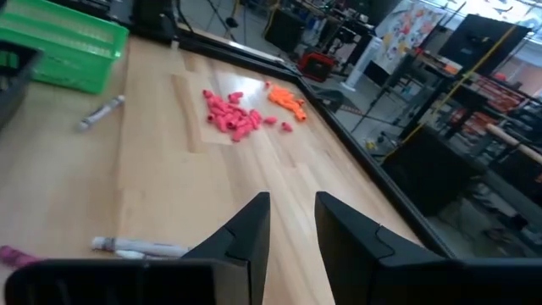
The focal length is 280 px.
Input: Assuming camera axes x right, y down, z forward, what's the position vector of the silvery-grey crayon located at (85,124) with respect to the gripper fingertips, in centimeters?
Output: -19.7, -4.8, 16.7
